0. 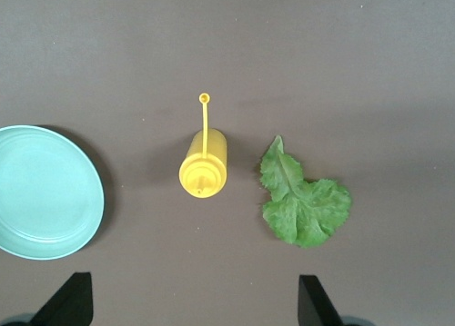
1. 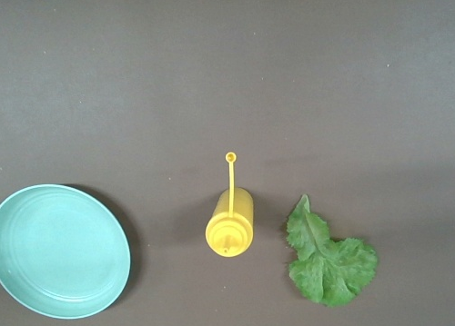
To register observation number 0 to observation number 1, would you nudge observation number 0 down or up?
down
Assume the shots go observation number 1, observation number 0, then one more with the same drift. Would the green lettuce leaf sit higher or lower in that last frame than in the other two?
higher
